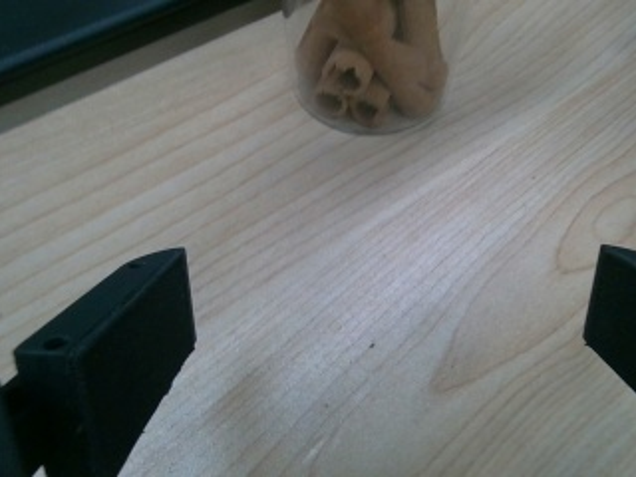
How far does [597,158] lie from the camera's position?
0.141 m

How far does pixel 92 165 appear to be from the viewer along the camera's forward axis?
0.485ft

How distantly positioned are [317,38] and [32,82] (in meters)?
0.115

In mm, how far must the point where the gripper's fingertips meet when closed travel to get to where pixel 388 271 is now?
13

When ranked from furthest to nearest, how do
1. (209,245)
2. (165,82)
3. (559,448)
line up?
(165,82) > (209,245) > (559,448)

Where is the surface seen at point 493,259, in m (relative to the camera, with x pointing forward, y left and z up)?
(0.125, -0.052, -0.006)

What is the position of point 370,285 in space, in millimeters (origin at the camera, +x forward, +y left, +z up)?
(123, -15, -13)

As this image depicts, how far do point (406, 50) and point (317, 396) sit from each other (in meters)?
0.099

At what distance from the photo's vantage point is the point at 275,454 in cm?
10.2

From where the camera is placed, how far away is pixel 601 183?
13.5cm

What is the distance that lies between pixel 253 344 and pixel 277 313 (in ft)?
0.035

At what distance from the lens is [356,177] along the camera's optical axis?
142mm

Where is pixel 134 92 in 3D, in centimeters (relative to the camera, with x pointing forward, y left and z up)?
(16.5, 6.9, 5.5)

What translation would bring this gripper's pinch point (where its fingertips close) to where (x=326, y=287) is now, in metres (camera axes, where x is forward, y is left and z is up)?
(0.010, 0.013, -0.006)

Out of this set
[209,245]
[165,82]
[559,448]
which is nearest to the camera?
[559,448]

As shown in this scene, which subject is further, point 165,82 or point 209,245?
point 165,82

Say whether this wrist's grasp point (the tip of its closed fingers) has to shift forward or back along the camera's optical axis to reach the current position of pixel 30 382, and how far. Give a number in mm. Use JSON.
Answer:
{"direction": "back", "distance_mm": 56}

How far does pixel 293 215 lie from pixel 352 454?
0.227 ft

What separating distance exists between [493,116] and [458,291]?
7.0 cm

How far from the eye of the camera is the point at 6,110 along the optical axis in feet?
0.532

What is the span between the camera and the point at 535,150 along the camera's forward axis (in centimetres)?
14.3

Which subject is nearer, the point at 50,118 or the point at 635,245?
the point at 635,245

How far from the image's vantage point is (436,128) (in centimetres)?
15.1

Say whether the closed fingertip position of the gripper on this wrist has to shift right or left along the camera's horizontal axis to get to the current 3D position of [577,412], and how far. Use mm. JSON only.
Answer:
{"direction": "right", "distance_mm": 49}

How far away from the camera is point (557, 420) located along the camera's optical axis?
0.103 meters
